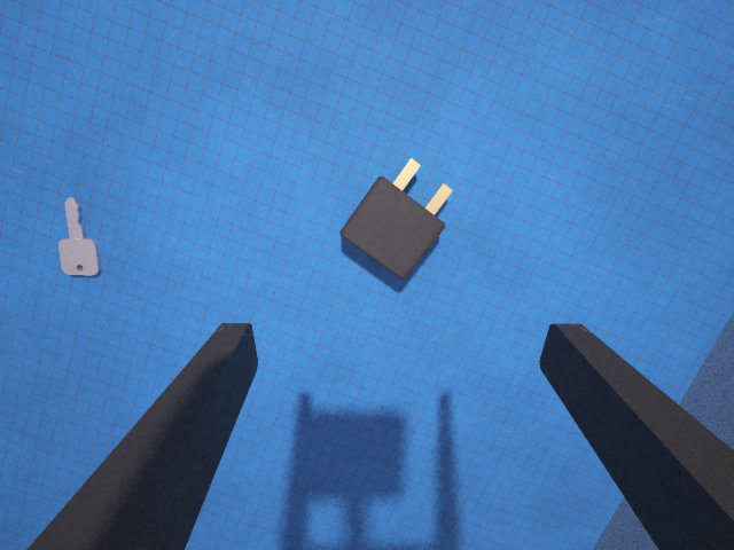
Question: Give the 3D distance separating the plug near (396,224) and the key near (78,245).
Answer: About 7.2 inches.

Question: How far into the scene is the key near (78,245), counting from the camera?
Answer: About 7.7 inches.

Question: Depth of the plug near (396,224) from the viewer?
Answer: About 7.0 inches.

